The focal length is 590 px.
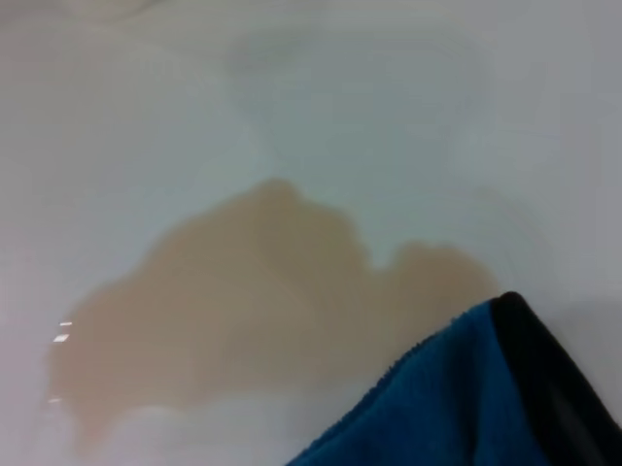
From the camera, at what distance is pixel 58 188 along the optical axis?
22.9 centimetres

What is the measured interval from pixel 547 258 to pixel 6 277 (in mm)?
193

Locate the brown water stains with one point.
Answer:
(254, 302)

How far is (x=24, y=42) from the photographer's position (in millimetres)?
250

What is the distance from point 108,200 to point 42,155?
0.115ft

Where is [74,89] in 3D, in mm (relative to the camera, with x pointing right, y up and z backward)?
(-99, 59, -241)

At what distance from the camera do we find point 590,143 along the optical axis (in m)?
0.21

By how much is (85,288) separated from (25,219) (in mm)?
39

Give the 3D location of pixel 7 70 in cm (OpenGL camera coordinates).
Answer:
(-12.8, 6.8, -24.6)

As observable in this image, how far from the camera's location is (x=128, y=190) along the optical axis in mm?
226

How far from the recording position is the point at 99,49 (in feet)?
0.81

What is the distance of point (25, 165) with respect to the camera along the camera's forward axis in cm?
23.3

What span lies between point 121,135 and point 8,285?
7.0cm

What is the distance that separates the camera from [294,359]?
0.645ft

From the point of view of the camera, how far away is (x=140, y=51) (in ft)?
0.80
